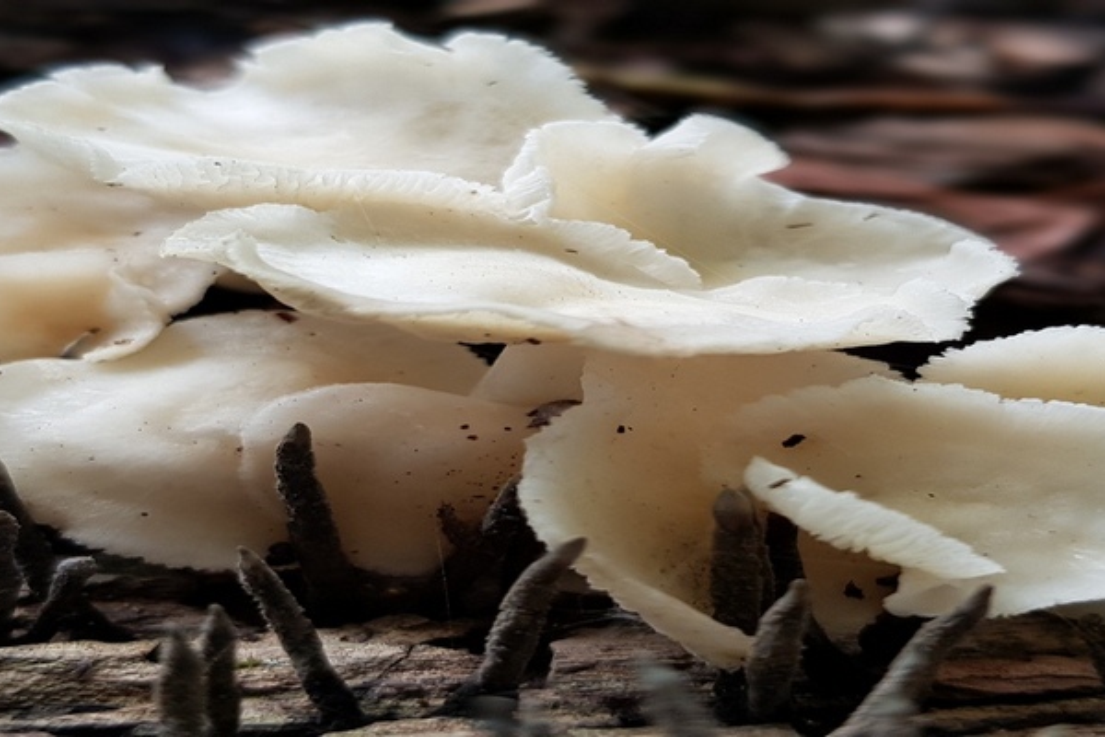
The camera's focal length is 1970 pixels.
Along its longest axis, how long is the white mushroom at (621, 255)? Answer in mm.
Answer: 50 millimeters
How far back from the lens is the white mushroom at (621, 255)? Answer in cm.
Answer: 11.7 centimeters
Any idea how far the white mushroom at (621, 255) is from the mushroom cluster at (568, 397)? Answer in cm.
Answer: 0.9 centimeters
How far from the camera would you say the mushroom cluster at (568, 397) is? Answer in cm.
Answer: 12.0 centimeters
